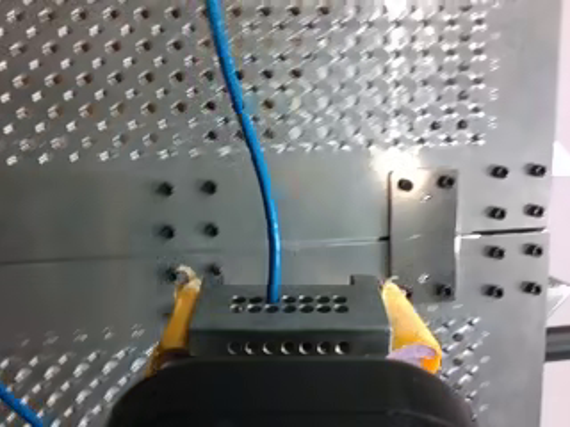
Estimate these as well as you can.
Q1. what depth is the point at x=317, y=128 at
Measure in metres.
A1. 0.380 m, roughly.

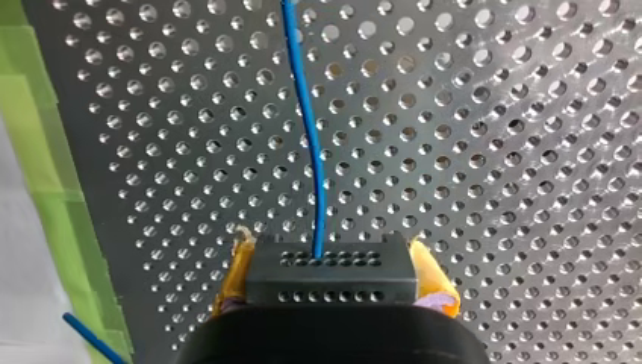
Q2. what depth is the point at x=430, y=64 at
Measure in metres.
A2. 0.250 m, roughly.

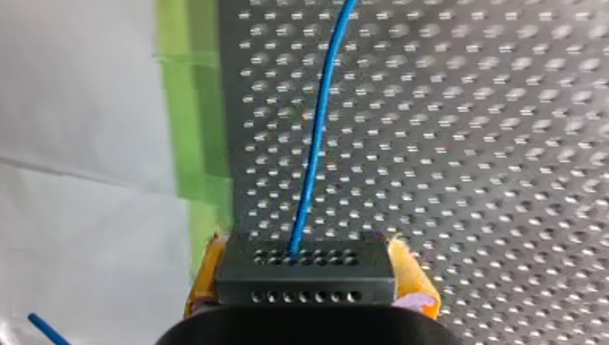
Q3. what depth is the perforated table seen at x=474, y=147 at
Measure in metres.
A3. 0.339 m, roughly.

